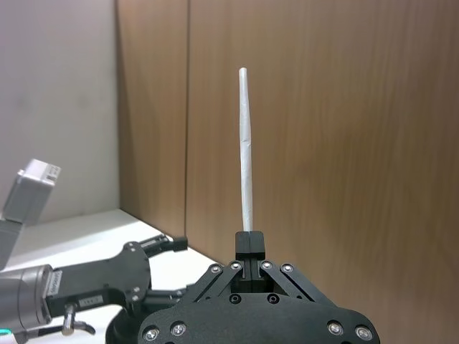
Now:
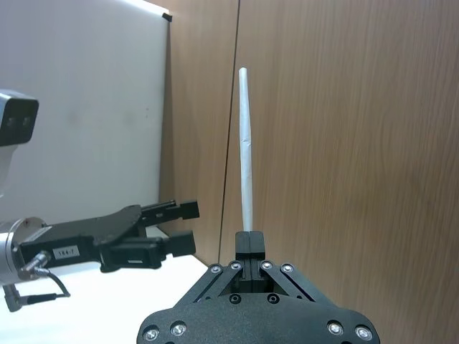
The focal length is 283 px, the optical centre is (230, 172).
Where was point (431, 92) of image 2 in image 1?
[356, 69]
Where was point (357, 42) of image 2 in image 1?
[298, 25]
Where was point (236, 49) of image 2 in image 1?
[188, 29]
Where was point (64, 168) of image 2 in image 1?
[16, 155]
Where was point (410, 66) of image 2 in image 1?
[340, 47]
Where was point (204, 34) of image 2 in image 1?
[155, 12]
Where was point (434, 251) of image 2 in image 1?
[361, 197]
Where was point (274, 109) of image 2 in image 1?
[228, 86]
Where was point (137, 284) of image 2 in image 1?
hidden
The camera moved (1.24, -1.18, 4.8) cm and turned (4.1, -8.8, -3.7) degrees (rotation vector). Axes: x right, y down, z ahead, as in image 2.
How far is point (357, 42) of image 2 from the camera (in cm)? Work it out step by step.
Same point in image 1: (298, 25)
Lens distortion: small
Corrected for the turn = (298, 25) rotated by (-4.1, 8.8, 3.7) degrees = (352, 49)
Shift in y = 49 − 42 = 7 px, too small to triangulate
Depth ≈ 38.1 cm
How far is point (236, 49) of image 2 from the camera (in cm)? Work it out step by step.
Same point in image 1: (188, 29)
Lens distortion: small
Corrected for the turn = (188, 29) rotated by (-4.1, 8.8, 3.7) degrees = (241, 54)
Shift in x = 241 − 236 = 5 px, too small to triangulate
Depth ≈ 59.1 cm
